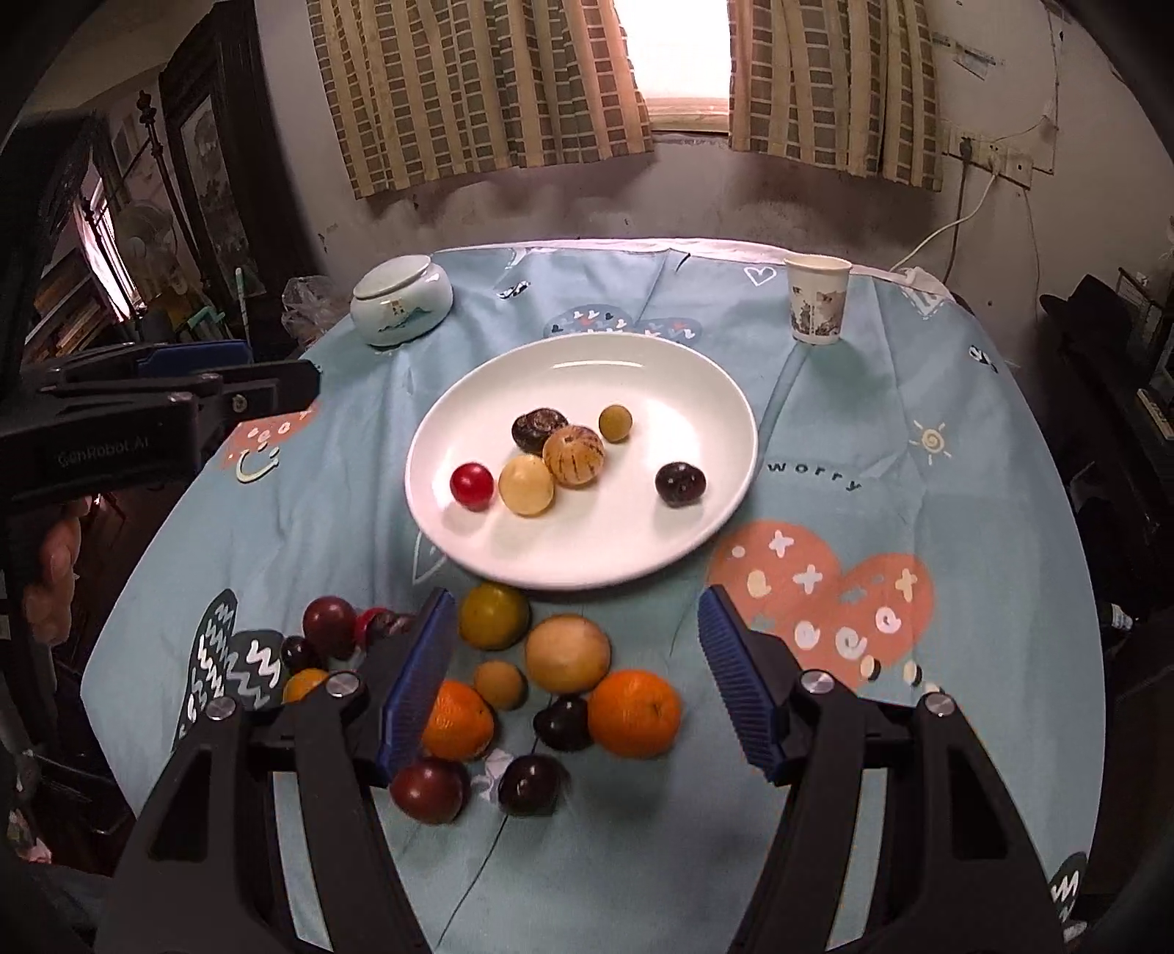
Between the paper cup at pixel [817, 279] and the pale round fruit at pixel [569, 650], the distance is fifteen inches.
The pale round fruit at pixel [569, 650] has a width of two inches.
